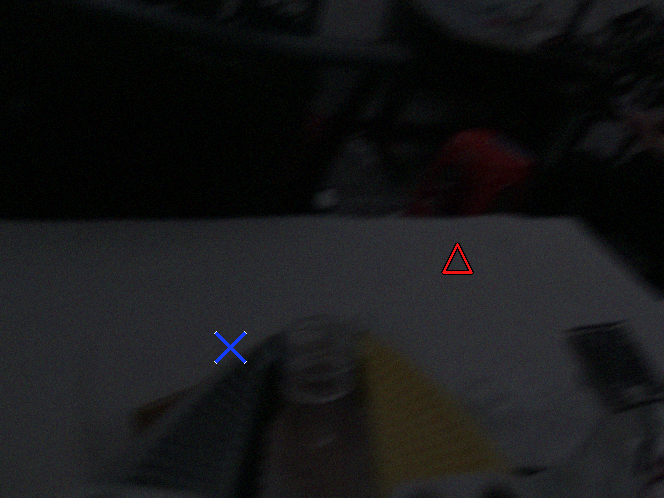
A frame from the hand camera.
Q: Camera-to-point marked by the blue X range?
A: The distance from the camera to the point marked by the blue X comes out to 36.9 centimetres.
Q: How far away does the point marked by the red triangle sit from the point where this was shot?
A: The camera is separated from the point marked by the red triangle by 50.7 centimetres.
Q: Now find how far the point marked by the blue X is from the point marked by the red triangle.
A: The 3D distance between the point marked by the red triangle and the point marked by the blue X comes to 26.4 centimetres.
